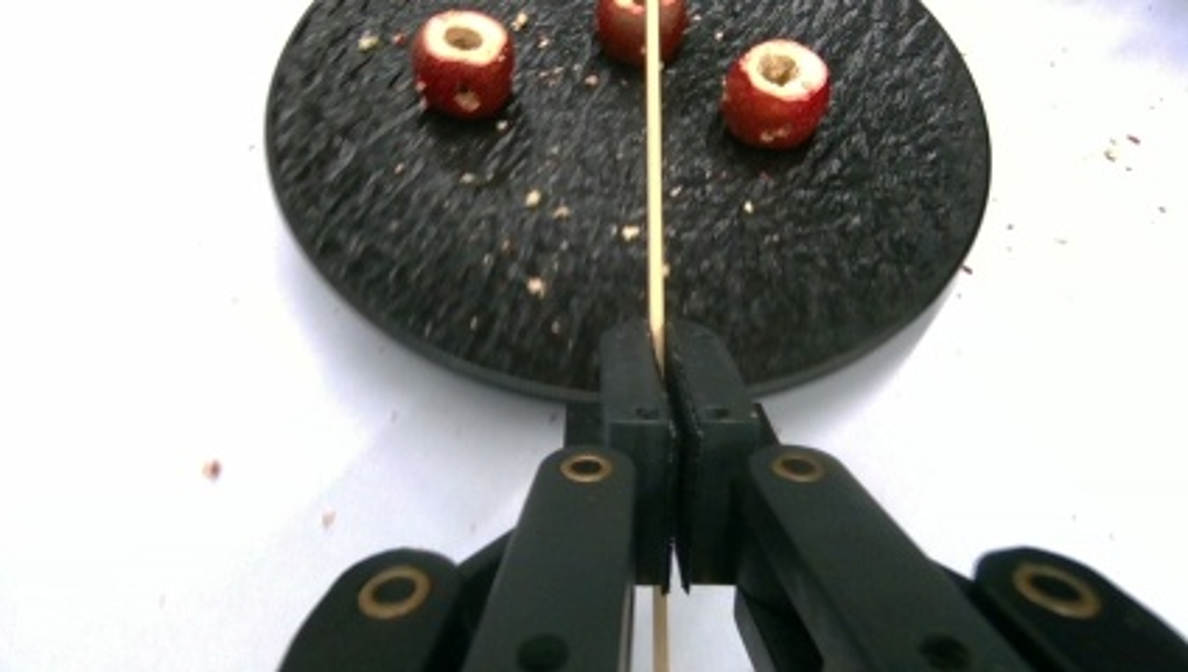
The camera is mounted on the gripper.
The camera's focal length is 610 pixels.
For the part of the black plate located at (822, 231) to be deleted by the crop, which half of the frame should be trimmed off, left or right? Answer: right
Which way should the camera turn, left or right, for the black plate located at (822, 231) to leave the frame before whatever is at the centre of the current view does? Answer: left
